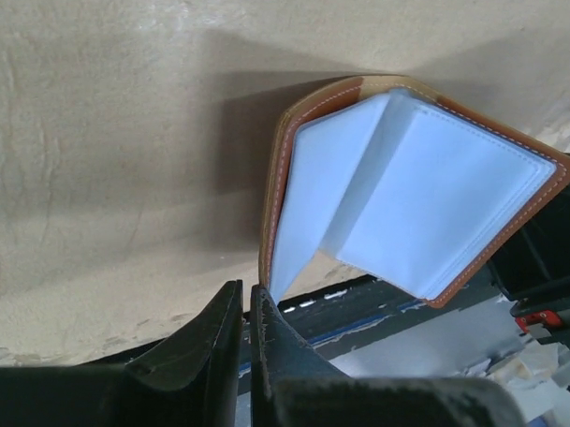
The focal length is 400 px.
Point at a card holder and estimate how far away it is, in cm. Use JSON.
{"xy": [409, 182], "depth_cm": 16.2}
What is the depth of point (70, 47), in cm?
10.5
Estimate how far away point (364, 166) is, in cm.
16.7
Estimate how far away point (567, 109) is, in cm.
24.1
